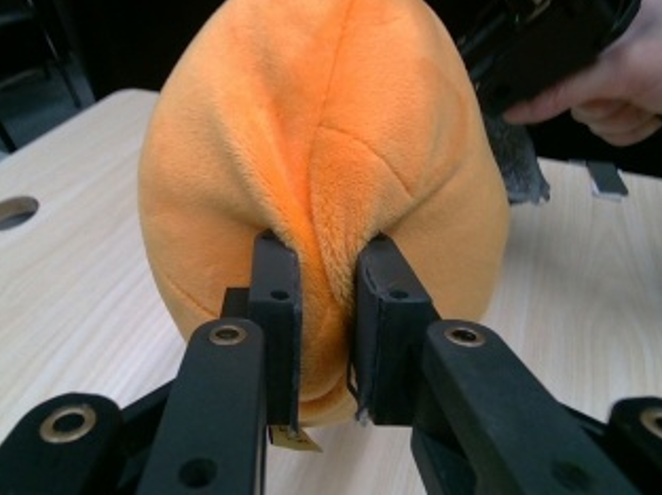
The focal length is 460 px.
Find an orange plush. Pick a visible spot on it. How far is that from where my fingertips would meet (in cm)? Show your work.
Where the fingertips would meet: at (320, 271), depth ≈ 11.4 cm
Orange plush: at (316, 142), depth ≈ 9.7 cm
Ahead = object depth − fingertip depth = 9.7 − 11.4 = -1.7 cm
Right of the fingertips ≈ -0.2 cm
Down from the fingertips ≈ -2.8 cm
Straight-line distance = √(ahead² + right² + down²) = √((-1.7)² + (-0.2)² + (-2.8)²) = 3.3 cm
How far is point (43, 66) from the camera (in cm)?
222.4
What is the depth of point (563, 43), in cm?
20.7
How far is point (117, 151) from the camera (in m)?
0.47
